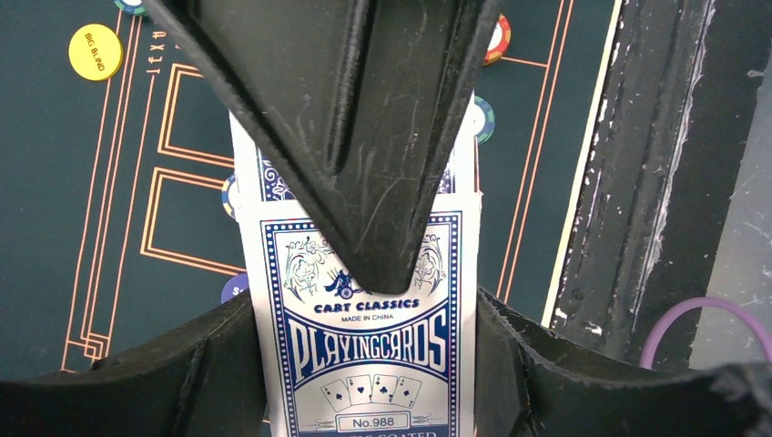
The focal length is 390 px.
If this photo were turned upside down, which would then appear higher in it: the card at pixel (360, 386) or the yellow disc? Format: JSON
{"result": "the card"}
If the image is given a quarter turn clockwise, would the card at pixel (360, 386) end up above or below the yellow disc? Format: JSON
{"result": "below"}
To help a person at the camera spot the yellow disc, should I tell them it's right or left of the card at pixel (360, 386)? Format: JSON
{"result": "left"}
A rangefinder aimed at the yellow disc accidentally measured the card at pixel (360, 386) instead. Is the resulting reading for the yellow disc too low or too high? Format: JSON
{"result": "too low"}
